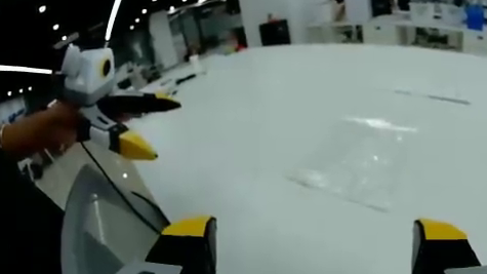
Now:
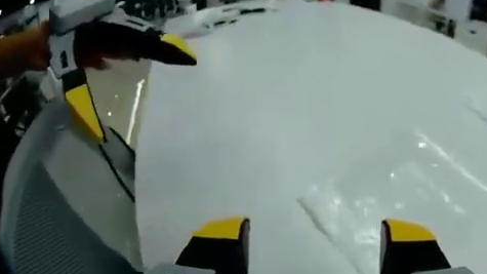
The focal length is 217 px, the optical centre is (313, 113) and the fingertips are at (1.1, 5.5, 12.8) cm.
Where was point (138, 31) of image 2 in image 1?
[138, 97]
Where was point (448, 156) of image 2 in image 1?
[384, 124]
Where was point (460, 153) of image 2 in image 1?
[393, 119]
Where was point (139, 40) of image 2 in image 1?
[141, 103]
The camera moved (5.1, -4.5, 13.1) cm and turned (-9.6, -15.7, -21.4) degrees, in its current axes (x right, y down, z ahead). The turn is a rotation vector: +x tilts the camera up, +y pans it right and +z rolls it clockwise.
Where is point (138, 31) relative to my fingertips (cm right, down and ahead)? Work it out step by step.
Same point in image 1: (138, 97)
Lens distortion: too large to triangulate
Depth by eye ≈ 17.0 cm
Right of the camera ≈ -19.5 cm
Down from the camera ≈ -9.2 cm
From the fingertips = (right, down, depth) − fingertips = (-19.5, -9.2, 17.0) − (1.1, 5.5, 12.8) = (-20.6, -14.7, 4.2) cm
Is that point where the fingertips would close? no
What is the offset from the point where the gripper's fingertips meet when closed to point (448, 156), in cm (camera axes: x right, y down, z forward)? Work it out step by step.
Same point in image 1: (384, 124)
Lens distortion: too large to triangulate
Depth by eye ≈ 26.4 cm
Right of the camera ≈ 19.5 cm
Down from the camera ≈ 6.2 cm
From the fingertips = (right, down, depth) − fingertips = (19.5, 6.2, 26.4) − (1.1, 5.5, 12.8) = (18.4, 0.7, 13.6) cm
Is that point where the fingertips would close? no
